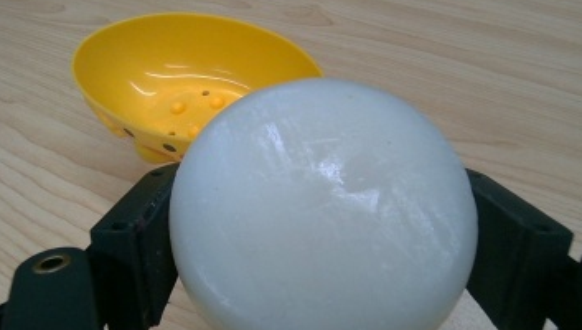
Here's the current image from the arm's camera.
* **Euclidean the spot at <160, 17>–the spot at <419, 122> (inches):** 6
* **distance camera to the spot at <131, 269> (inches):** 3
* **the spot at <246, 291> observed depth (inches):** 3
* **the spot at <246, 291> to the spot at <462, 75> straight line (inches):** 9
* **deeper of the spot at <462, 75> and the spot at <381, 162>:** spot at <462, 75>
